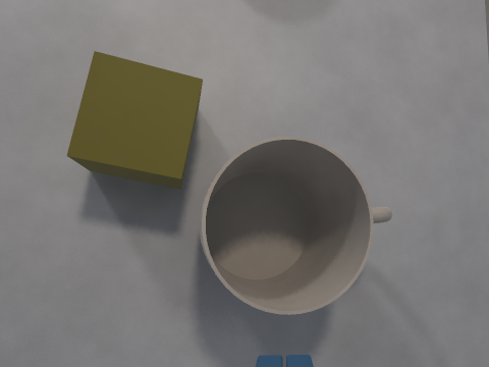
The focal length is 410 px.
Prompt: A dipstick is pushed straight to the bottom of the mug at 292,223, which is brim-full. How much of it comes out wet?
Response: 9.9 centimeters

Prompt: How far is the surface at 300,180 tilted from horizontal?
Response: 85 degrees

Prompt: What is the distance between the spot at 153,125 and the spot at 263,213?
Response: 11.1 centimeters

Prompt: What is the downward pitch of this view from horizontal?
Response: 79 degrees

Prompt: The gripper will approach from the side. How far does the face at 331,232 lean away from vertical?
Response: 3 degrees

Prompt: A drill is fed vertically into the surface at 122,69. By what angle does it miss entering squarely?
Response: 0 degrees

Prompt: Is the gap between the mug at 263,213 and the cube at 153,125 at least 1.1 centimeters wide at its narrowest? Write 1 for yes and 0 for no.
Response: 1

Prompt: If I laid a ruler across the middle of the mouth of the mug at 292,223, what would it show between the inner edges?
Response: 9.1 centimeters

